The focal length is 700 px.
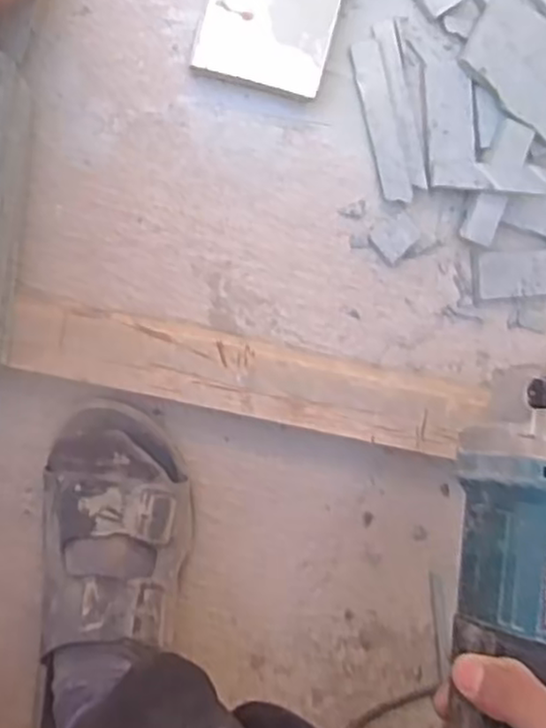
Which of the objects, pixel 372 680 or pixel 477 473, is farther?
pixel 372 680

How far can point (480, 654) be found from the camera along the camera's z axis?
1.322ft

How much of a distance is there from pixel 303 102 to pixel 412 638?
430 mm

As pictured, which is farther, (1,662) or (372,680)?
(372,680)

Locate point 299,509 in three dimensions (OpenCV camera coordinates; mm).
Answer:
(18, 108, 590)

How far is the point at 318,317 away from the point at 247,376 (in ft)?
0.28

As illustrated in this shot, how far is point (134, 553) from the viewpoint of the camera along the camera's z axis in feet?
1.67

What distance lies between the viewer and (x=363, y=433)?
55.3cm

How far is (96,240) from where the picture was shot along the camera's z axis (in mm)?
520

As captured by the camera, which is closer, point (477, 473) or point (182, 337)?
point (477, 473)

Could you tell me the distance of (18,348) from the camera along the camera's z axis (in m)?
0.48

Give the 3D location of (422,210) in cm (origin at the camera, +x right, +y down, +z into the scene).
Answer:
(12.2, -12.8, 57.8)

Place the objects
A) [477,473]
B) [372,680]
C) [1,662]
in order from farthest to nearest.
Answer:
[372,680] → [1,662] → [477,473]

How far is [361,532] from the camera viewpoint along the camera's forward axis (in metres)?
0.60

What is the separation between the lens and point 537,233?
1.928 feet

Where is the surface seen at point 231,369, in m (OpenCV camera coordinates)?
(-0.031, 0.001, 0.521)

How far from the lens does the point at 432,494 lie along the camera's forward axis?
610 mm

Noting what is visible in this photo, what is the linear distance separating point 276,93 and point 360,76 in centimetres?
6.9

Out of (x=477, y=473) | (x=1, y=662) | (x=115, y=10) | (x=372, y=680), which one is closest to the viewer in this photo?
(x=477, y=473)

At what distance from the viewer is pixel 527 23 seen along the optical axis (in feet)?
1.80

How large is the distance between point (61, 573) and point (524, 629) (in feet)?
0.92

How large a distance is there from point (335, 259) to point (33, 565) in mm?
326

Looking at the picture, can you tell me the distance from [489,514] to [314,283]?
218 millimetres
